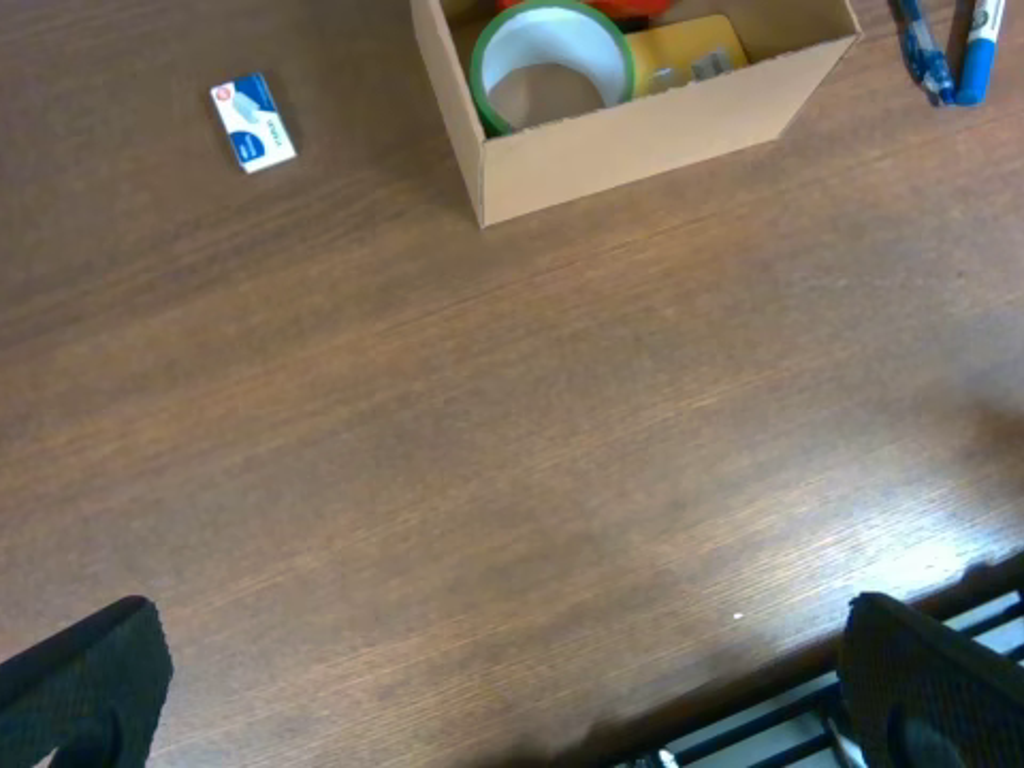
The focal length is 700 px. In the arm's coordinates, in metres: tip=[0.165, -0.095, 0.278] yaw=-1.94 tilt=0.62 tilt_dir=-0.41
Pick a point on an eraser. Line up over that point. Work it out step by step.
Eraser: pixel (263, 148)
Spot straight below the gripper: (495, 532)
Offset right in the picture ≈ -0.136 m
Offset up in the picture ≈ 0.215 m
Picture right, in the arm's axes = (cos(yaw), sin(yaw)) = (cos(-1.94), sin(-1.94)) = (-0.361, -0.933)
Picture up, in the arm's axes = (-sin(yaw), cos(yaw)) = (0.933, -0.361)
Move = offset right × picture right + offset up × picture up = -0.136 × (-0.361, -0.933) + 0.215 × (0.933, -0.361) = (0.250, 0.049) m
Target = tip + move = (0.165, -0.095) + (0.250, 0.049) = (0.415, -0.046) m
Length of the move = √(0.250² + 0.049²) = 0.255 m
Lined up already (within 0.02 m)? 0.255 ≥ 0.02, so no
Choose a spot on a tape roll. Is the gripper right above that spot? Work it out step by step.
Tape roll: pixel (570, 45)
Spot straight below the gripper: (495, 532)
Offset right in the picture ≈ 0.040 m
Offset up in the picture ≈ 0.277 m
Picture right, in the arm's axes = (cos(yaw), sin(yaw)) = (cos(-1.94), sin(-1.94)) = (-0.361, -0.933)
Picture up, in the arm's axes = (-sin(yaw), cos(yaw)) = (0.933, -0.361)
Move = offset right × picture right + offset up × picture up = 0.040 × (-0.361, -0.933) + 0.277 × (0.933, -0.361) = (0.244, -0.137) m
Target = tip + move = (0.165, -0.095) + (0.244, -0.137) = (0.409, -0.232) m
Length of the move = √(0.244² + (-0.137)²) = 0.280 m
Lined up (within 0.02 m)? 0.280 ≥ 0.02, so no
